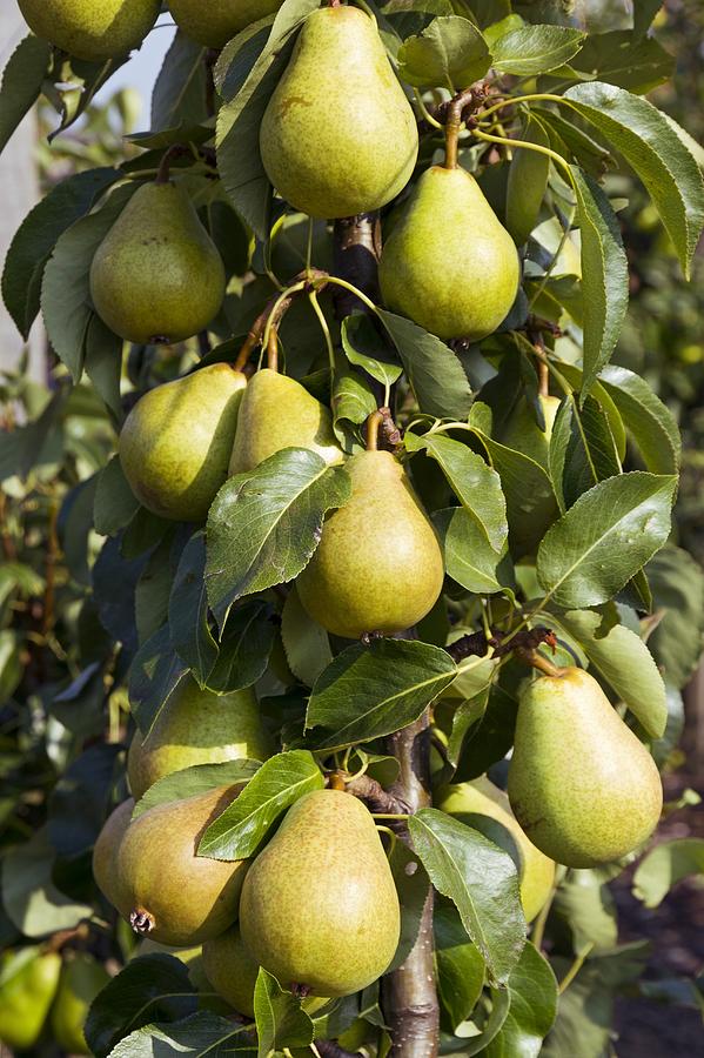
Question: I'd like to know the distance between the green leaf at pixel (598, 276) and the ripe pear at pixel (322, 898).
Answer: Around 0.332 metres.

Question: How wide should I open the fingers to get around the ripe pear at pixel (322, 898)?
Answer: Around 0.071 metres.

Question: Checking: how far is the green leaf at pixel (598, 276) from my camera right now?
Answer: Around 0.887 metres.

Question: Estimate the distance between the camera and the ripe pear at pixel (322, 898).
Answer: Around 0.811 metres.

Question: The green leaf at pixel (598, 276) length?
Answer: Around 0.109 metres.

